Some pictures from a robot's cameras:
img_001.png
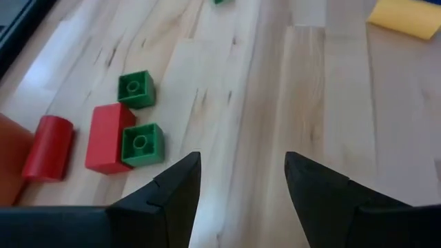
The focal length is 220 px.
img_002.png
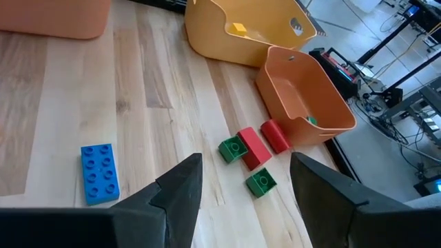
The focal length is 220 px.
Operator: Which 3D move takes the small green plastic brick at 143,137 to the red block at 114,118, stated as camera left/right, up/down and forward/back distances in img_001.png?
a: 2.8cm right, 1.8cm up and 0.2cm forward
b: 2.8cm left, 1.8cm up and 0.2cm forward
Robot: b
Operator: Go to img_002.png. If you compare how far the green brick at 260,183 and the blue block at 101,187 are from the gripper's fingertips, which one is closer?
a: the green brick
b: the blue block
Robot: b
